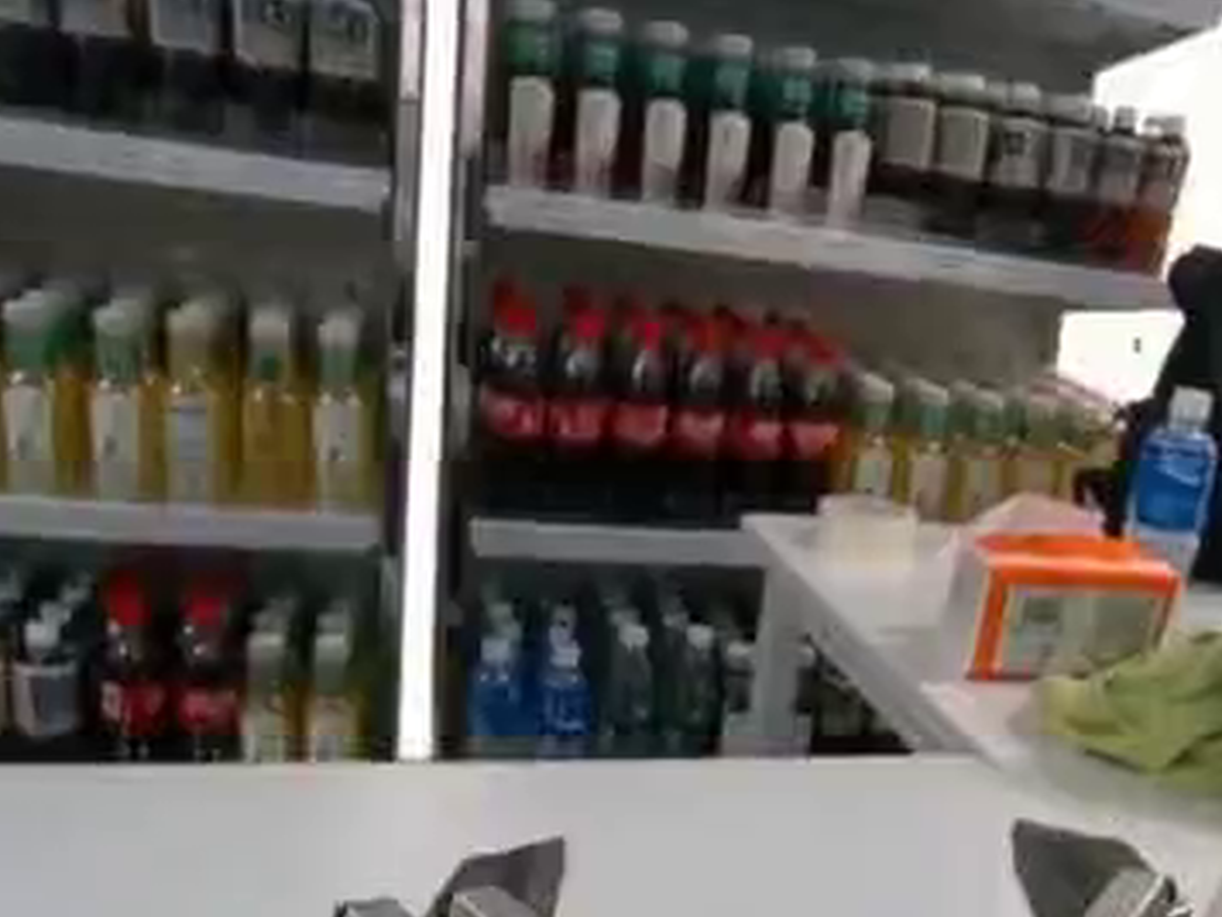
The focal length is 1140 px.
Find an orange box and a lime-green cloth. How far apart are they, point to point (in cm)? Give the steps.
Orange box: at (1055, 599), depth ~ 80.0 cm
Lime-green cloth: at (1185, 712), depth ~ 68.2 cm
Difference across the image ~ 8.6 cm
Depth difference = 80.0 - 68.2 = 11.8 cm
Straight-line distance = sqrt(difference across the image**2 + depth difference**2) = sqrt(8.6**2 + 11.8**2) = 14.6 cm
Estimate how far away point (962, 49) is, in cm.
161.9
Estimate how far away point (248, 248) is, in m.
1.443
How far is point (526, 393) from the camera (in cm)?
127.6
